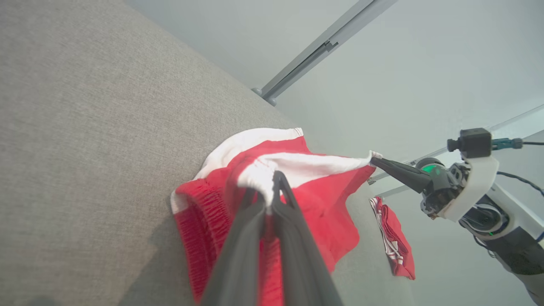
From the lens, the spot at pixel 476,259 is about eight hundred eighty-two millimetres away.
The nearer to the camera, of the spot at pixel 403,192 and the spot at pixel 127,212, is the spot at pixel 127,212.
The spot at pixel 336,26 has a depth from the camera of five hundred fifty-eight millimetres.
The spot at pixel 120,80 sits one hundred seventy-five millimetres from the camera.
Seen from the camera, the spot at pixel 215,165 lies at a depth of two hundred millimetres.
